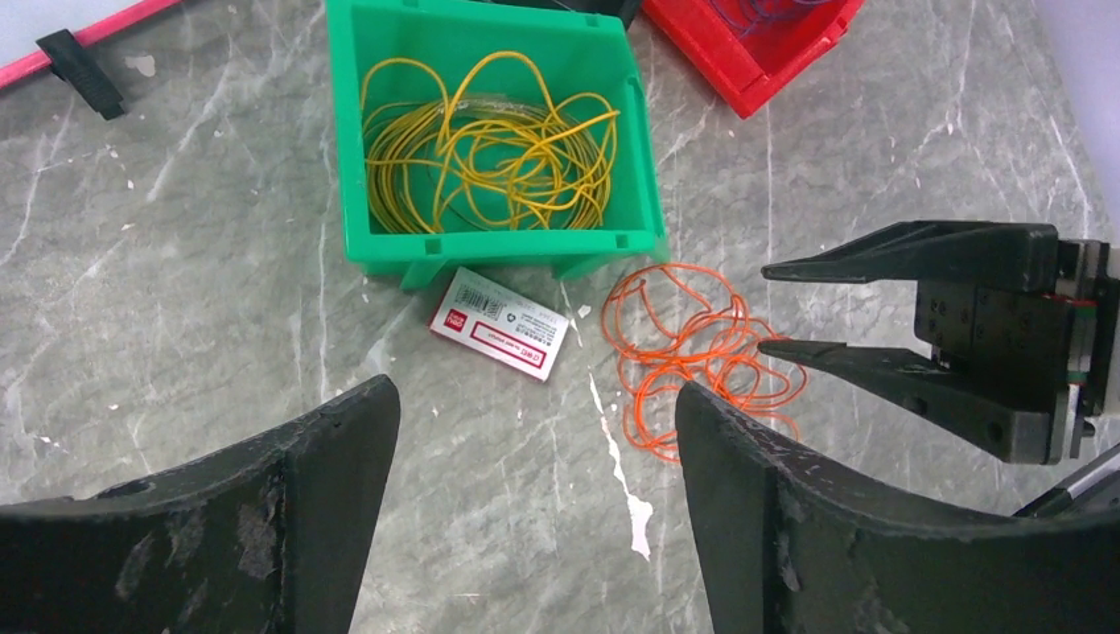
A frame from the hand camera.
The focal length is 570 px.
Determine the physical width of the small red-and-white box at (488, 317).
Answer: ~3.7 centimeters
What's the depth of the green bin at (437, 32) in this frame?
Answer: ~26.3 centimeters
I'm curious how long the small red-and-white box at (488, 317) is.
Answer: ~6.8 centimeters
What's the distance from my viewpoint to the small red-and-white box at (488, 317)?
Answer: ~30.6 centimeters
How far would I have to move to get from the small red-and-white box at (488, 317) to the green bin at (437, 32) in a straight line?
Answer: ~14.0 centimeters
